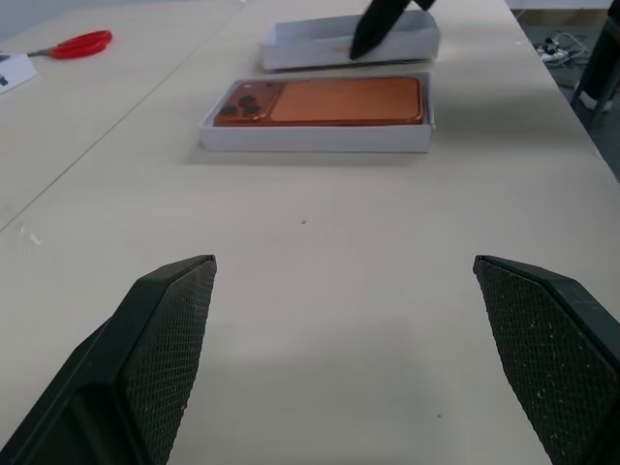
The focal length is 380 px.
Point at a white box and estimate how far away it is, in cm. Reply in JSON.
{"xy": [315, 43], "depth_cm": 38.2}
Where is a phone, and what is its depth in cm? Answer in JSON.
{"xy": [388, 101], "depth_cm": 28.8}
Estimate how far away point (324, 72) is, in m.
0.390
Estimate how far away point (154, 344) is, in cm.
6.5
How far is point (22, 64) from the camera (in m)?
0.467
